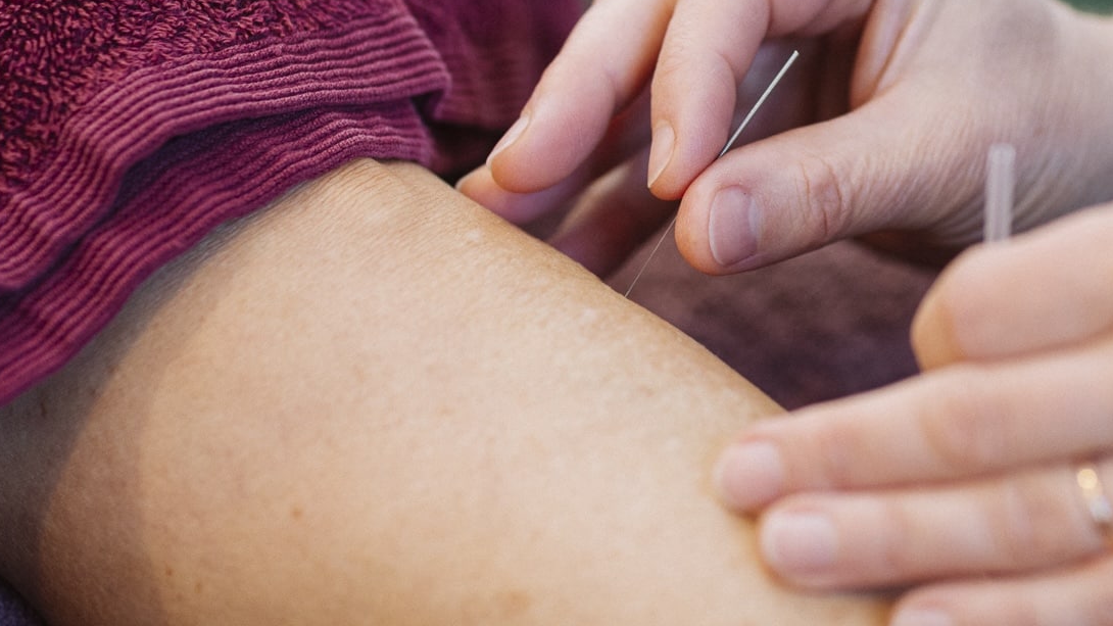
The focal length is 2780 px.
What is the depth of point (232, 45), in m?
0.489
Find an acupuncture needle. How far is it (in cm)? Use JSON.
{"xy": [719, 154], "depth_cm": 52.1}
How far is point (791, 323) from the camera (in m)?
0.579
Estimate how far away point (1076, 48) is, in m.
0.595
